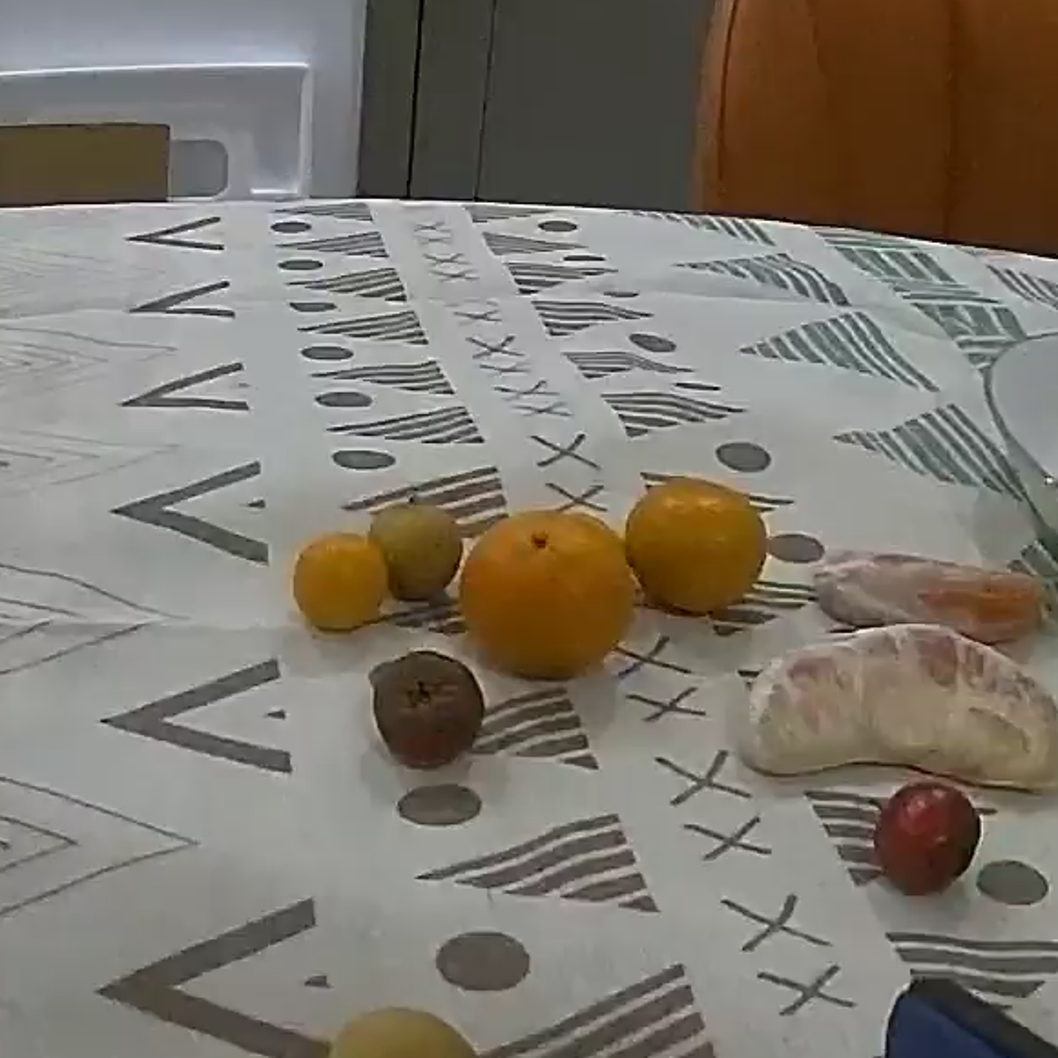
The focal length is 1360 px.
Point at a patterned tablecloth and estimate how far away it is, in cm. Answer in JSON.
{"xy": [22, 584], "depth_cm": 35.1}
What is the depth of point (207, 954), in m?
0.257
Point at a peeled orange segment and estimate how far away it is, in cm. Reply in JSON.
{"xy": [929, 597], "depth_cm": 35.6}
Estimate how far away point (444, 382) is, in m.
0.467
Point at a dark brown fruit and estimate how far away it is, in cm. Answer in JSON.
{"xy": [427, 706], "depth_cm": 30.1}
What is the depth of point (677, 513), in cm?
35.5
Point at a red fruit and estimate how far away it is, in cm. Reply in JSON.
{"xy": [929, 834], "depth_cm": 27.8}
